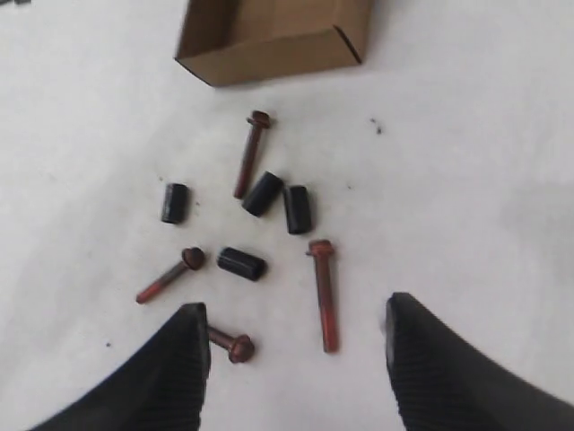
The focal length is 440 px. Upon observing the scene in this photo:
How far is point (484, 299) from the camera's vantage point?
0.848ft

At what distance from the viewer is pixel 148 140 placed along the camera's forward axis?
0.439 m

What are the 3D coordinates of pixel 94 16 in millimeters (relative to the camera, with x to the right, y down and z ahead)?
(-239, -220, 543)

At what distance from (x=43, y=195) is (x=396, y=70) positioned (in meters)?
0.401

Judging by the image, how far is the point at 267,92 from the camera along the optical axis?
38.4 centimetres

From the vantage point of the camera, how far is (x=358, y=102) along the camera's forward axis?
0.338 m

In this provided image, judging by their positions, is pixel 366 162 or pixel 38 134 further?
pixel 38 134

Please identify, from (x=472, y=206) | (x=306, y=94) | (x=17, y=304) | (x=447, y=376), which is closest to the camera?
(x=447, y=376)

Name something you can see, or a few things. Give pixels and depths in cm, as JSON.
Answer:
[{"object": "white desk", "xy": [466, 180], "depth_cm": 28.2}]

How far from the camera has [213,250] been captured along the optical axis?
1.189 feet

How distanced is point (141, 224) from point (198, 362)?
343mm

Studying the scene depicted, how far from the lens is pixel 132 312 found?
38.6 centimetres

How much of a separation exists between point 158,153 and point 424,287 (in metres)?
0.278

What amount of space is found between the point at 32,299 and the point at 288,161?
1.017ft

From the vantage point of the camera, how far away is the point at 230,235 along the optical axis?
1.175 feet

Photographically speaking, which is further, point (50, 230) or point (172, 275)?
point (50, 230)

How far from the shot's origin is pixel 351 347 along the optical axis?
28.7 centimetres

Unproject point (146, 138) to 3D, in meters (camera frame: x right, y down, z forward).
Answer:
(-0.143, -0.058, 0.441)
